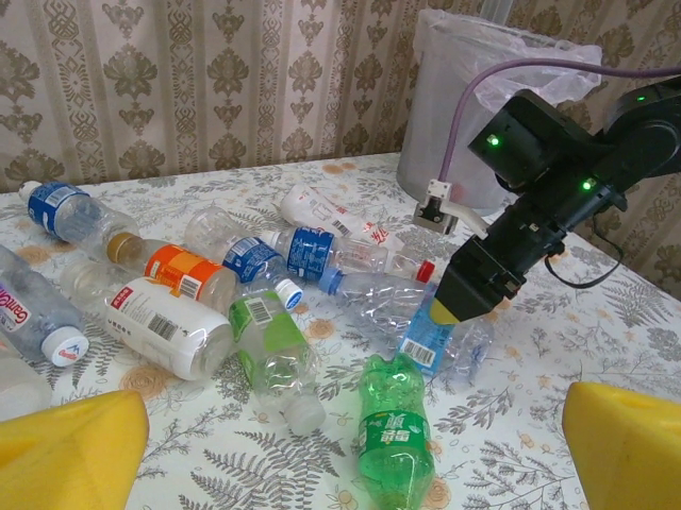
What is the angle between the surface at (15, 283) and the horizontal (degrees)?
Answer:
13
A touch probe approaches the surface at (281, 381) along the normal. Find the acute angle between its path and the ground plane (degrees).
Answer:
46
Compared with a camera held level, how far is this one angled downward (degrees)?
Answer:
37
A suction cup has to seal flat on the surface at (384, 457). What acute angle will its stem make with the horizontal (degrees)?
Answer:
41
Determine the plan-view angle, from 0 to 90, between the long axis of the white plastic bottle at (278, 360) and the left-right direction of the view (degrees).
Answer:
55
